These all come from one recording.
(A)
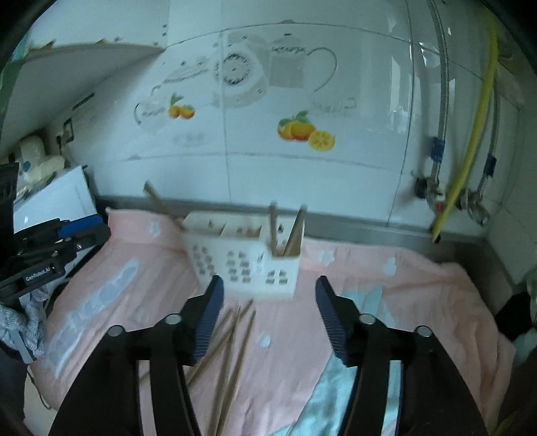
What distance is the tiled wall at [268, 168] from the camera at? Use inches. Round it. roughly 15 inches
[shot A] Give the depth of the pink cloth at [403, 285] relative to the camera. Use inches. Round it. roughly 14 inches
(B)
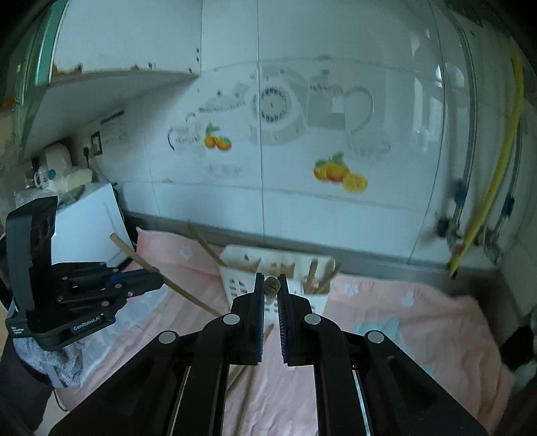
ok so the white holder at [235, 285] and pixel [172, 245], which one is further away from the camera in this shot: pixel [172, 245]
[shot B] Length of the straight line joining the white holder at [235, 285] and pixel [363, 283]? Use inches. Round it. roughly 10 inches
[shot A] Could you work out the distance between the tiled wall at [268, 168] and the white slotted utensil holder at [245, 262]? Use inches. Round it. roughly 7 inches
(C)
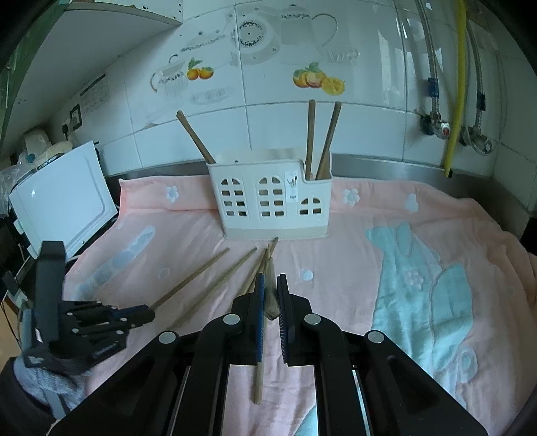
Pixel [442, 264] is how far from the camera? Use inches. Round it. roughly 10 inches
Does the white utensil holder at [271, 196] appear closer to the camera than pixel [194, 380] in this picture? no
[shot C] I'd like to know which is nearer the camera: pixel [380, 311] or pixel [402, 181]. pixel [380, 311]
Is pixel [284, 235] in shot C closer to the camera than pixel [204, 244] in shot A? no
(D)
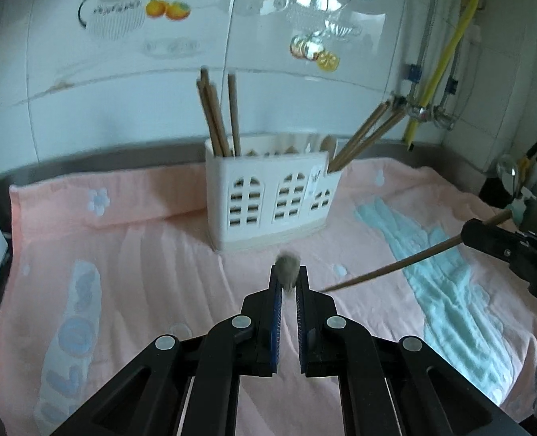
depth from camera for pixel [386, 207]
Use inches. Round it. roughly 19 inches
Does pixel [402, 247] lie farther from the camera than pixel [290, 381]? yes
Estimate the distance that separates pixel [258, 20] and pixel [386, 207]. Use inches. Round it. roughly 17 inches
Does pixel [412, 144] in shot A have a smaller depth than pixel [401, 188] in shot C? yes
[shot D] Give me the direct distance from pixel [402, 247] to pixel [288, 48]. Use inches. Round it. roughly 15 inches
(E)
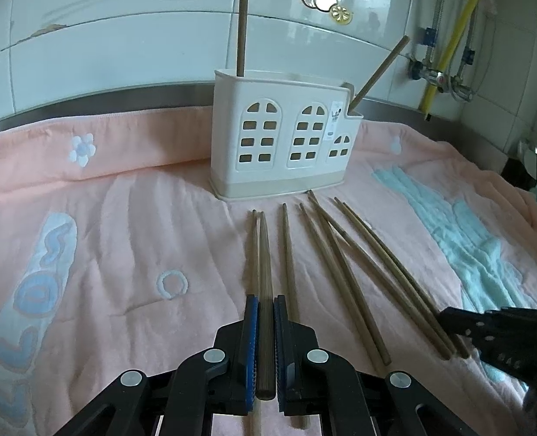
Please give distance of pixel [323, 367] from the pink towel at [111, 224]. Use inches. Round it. roughly 10 inches
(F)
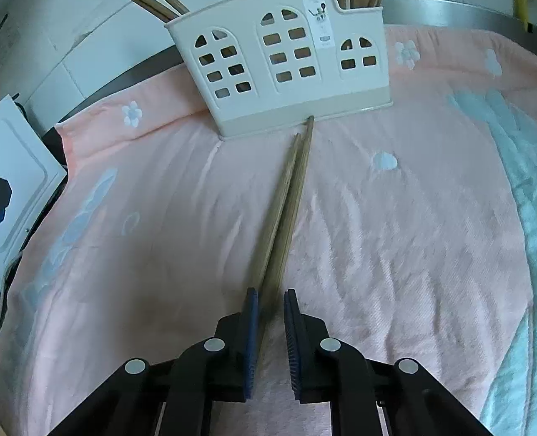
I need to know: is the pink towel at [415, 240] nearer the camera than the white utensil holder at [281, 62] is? yes
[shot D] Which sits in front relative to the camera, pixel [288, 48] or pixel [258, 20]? pixel [258, 20]
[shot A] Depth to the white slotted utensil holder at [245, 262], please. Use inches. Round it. roughly 12 inches
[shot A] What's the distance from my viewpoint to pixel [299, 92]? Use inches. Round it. roughly 11 inches
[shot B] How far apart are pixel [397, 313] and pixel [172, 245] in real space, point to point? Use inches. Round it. roughly 23 inches
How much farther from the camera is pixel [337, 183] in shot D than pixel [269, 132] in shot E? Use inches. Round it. 3 inches
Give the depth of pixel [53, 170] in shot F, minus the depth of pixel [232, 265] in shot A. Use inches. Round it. 2 inches
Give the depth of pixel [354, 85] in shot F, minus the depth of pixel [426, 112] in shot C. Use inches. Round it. -3 inches
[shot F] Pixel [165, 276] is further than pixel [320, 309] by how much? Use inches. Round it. roughly 2 inches
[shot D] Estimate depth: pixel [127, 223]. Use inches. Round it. roughly 14 inches
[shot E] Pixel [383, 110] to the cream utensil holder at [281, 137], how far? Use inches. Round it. roughly 12 inches
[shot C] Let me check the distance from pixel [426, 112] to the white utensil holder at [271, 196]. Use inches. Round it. roughly 15 inches
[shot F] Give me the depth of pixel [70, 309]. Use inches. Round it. roughly 7 inches
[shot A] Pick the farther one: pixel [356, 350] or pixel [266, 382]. pixel [266, 382]
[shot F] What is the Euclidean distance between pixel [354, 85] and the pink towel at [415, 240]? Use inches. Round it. roughly 6 inches
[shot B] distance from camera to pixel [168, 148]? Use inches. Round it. roughly 17 inches
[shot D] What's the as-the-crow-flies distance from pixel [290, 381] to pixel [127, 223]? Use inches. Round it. roughly 13 inches
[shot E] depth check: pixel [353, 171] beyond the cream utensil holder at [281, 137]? yes
